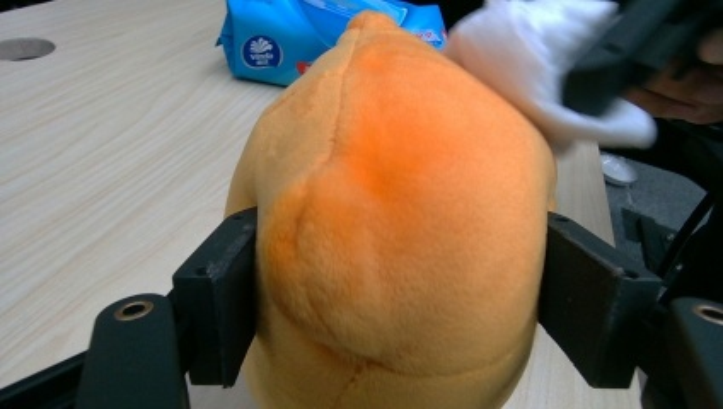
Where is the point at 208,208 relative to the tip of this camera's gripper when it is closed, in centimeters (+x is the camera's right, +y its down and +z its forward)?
(-10.4, -0.5, 11.4)

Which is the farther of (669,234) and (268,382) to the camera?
(669,234)

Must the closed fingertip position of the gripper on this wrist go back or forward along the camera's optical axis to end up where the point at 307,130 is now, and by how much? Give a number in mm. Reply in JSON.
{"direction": "back", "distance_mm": 39}

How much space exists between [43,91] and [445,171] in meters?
0.359

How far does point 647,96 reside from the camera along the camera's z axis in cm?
17.3

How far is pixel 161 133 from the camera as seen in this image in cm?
27.3

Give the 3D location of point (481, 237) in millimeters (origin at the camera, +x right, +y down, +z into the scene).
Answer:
(20, 6, 63)

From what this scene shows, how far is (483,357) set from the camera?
62 mm

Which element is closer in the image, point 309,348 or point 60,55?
point 309,348

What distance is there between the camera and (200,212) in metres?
0.225

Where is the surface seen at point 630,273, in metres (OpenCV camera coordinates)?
(0.046, 0.012, 0.062)

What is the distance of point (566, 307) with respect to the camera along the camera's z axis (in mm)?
74

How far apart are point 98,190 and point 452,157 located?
0.787ft

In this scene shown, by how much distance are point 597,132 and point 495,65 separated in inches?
1.29

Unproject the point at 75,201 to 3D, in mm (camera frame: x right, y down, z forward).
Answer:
(-169, -2, 217)

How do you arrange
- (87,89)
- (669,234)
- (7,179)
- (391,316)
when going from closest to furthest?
(391,316)
(7,179)
(87,89)
(669,234)

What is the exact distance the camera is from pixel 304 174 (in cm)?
6.8

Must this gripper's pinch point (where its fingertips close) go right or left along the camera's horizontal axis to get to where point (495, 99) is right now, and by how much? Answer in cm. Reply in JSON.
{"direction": "right", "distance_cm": 2.0}

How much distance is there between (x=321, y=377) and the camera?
6.7 centimetres

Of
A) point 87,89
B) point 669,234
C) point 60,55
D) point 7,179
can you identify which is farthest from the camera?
point 669,234

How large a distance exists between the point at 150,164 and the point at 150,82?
11.4cm

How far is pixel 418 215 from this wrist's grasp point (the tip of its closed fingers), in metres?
0.051

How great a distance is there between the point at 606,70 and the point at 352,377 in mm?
89

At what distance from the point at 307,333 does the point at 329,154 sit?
3.2cm

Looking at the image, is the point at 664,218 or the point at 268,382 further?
the point at 664,218

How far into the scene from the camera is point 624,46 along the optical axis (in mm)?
87

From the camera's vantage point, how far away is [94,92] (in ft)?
0.980
